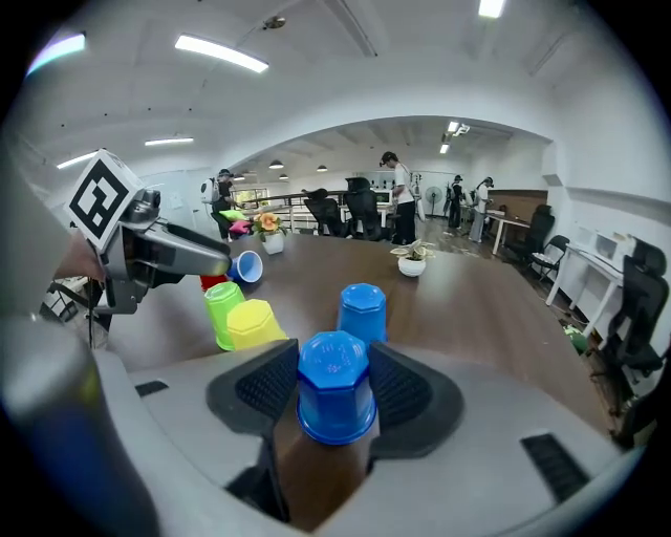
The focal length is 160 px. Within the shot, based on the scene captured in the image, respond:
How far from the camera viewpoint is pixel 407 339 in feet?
0.648

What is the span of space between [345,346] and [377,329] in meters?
0.067

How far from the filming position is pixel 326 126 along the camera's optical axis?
7.377ft

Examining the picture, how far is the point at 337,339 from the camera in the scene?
0.110 metres

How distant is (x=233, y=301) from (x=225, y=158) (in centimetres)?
567.9

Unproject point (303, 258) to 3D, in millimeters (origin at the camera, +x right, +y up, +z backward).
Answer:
(-101, 22, -480)

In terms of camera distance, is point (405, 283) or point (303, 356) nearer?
point (303, 356)

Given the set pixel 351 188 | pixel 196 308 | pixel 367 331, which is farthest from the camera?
pixel 351 188

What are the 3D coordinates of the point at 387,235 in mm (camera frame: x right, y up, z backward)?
(667, 393, -1985)

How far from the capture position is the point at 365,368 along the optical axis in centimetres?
10.0

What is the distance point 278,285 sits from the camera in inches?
13.36

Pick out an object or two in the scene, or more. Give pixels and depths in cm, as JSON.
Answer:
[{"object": "blue upturned cup", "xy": [336, 389], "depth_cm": 9.2}]

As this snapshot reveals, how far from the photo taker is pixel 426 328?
0.210 metres

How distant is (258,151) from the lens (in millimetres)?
3050

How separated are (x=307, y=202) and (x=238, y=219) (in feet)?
3.245

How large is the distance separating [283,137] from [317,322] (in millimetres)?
3820

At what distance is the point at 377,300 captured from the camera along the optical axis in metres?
0.160

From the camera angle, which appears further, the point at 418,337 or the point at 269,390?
the point at 418,337
